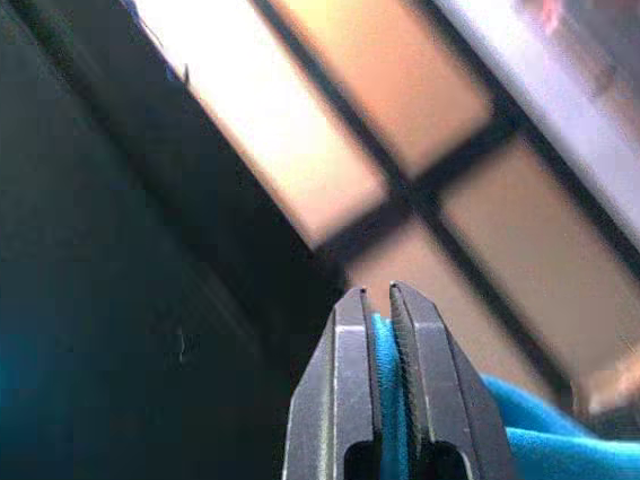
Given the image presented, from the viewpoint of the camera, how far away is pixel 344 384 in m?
0.07

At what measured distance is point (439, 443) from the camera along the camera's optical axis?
0.215ft

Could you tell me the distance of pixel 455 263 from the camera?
3.121 feet

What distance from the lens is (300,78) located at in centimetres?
98.8

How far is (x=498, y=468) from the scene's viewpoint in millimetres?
63

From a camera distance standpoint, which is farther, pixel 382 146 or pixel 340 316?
pixel 382 146

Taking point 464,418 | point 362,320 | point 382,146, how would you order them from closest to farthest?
point 464,418 → point 362,320 → point 382,146

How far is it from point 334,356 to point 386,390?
0.040 feet

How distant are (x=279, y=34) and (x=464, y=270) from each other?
655mm

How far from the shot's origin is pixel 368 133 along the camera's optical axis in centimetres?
98.4

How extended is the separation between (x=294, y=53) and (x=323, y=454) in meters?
1.03

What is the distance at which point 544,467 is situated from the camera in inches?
3.62

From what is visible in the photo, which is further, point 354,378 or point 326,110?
point 326,110

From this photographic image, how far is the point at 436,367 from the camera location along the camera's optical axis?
0.252 ft

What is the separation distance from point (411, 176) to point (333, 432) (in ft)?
3.11

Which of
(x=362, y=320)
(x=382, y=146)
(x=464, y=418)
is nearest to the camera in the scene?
(x=464, y=418)

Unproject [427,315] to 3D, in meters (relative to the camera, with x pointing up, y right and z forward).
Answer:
(-0.015, 0.021, 0.089)

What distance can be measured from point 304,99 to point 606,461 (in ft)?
3.13

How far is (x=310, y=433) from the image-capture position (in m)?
0.07

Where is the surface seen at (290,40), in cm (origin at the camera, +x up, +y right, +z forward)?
(44.4, -6.5, 100.3)

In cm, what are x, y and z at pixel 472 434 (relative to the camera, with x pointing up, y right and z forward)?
(-2.9, 2.3, 6.7)
